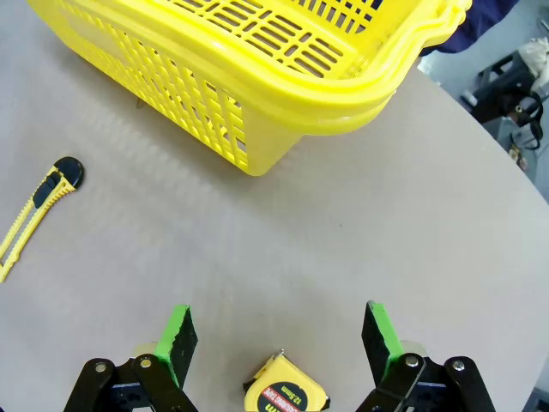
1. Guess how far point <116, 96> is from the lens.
about 26.1 cm
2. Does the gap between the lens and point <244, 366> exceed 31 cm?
no
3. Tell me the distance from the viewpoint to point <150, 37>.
about 7.8 cm
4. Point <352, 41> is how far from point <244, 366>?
about 33.2 cm
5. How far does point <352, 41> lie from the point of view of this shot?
about 29.1 cm
